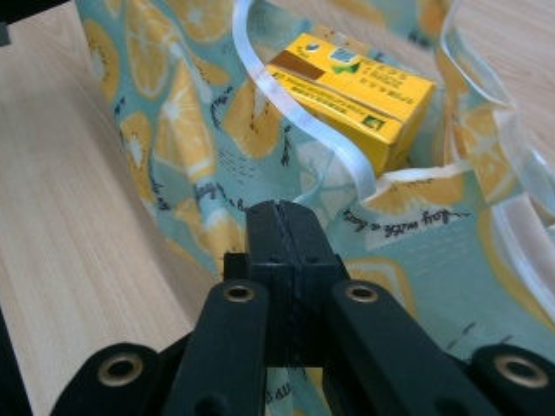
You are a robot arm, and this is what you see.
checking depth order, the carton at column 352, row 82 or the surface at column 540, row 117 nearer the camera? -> the carton at column 352, row 82
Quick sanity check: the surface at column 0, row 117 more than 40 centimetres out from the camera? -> nope
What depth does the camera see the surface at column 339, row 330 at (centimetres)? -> roughly 6.8 centimetres
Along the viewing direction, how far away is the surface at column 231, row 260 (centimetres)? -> roughly 9.1 centimetres
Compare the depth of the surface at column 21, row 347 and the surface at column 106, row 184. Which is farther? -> the surface at column 106, row 184
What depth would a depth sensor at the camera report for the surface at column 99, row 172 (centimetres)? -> roughly 27.1 centimetres
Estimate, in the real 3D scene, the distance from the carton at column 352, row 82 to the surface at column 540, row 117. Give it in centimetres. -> roughly 21.0 centimetres
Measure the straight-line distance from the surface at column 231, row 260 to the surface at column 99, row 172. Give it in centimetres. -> roughly 22.1 centimetres
